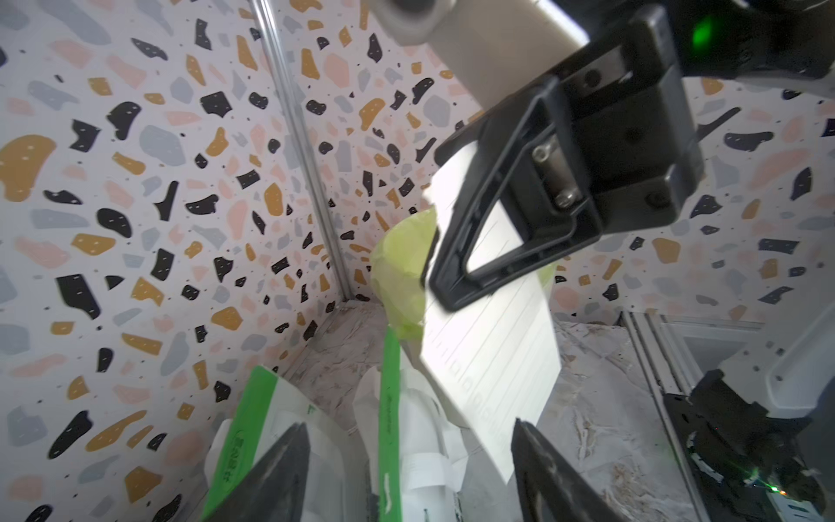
If we only count the gripper's forward direction, how far is the receipt located at (492, 361) from the fingertips?
approximately 3.5 cm
What side-to-side motion aligns the claw with the receipt located at (492, 361)?
3.5 cm right
